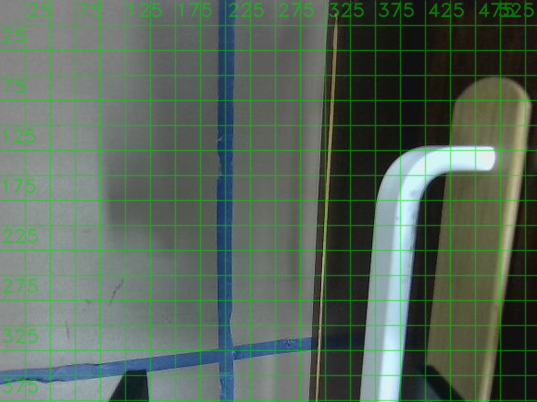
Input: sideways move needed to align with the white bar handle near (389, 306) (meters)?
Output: right: 0.043
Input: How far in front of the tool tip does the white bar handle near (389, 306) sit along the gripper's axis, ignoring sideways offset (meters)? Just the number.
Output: 0.005
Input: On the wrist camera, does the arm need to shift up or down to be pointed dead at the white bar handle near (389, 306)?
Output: up
